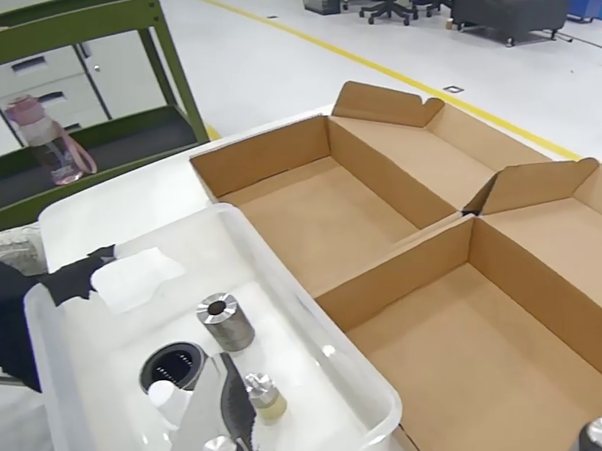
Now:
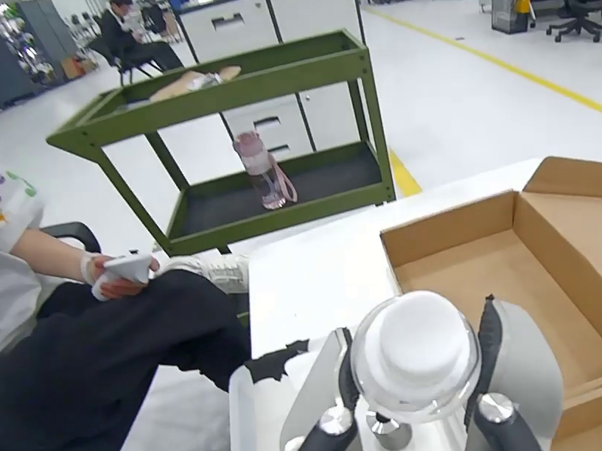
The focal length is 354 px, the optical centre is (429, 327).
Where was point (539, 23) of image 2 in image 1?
[352, 6]
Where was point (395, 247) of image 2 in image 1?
[210, 174]
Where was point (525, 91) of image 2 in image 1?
[345, 68]
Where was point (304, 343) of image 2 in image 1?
[109, 249]
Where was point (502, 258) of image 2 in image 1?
[323, 180]
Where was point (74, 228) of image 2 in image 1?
out of view
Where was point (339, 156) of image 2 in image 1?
[142, 123]
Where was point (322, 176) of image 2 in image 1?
[125, 144]
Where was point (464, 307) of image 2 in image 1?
[291, 222]
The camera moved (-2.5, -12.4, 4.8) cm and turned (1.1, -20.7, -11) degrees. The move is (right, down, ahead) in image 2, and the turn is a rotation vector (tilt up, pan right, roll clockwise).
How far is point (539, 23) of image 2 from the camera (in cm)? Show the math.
Match in image 1: (352, 6)
Lens distortion: too large to triangulate
Depth ≈ 346.9 cm
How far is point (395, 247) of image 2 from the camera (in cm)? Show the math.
Match in image 1: (210, 174)
Lens distortion: small
With the camera's turn undone = (210, 174) rotated by (-1.1, 20.7, 11) degrees = (387, 177)
Shift in y = 177 - 247 = -70 px
Pixels from centre = 177 - 327 = -150 px
Depth = (focal length × move down - pixels from centre × move ahead) / shift = (354 × (-12.4) - (-150) × 4.8) / (-70) = (-4389.6 - (-720)) / (-70) = -3669.6 / (-70) = 52.4 cm
